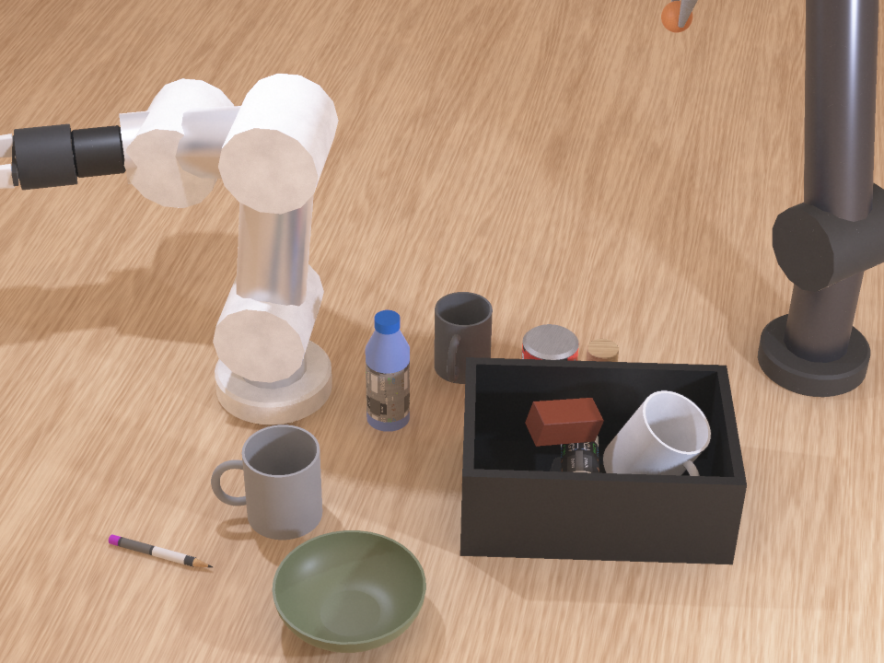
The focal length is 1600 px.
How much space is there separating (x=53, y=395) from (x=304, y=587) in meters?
0.465

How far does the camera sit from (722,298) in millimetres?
2147

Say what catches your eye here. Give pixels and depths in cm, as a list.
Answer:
- bottle [388,374]: 187.3 cm
- mug [670,427]: 183.3 cm

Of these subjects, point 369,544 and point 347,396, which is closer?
point 369,544

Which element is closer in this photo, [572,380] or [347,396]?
[572,380]

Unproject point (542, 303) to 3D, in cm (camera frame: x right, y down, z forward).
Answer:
(13.4, -3.7, 213.4)

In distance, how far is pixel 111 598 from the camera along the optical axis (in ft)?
5.621

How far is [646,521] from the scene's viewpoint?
1727 millimetres

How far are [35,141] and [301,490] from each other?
1.691 feet

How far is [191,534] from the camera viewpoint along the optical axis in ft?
5.870

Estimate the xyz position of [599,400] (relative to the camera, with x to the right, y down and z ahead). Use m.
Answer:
(0.184, 0.080, 1.869)

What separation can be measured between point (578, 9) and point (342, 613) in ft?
4.748

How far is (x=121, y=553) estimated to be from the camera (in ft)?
5.789

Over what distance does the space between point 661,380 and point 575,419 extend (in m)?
0.126

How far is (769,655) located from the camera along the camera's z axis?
1.663 meters

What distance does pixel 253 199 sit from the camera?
1.745 metres

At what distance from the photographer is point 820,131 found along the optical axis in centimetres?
182.3

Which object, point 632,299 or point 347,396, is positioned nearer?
point 347,396
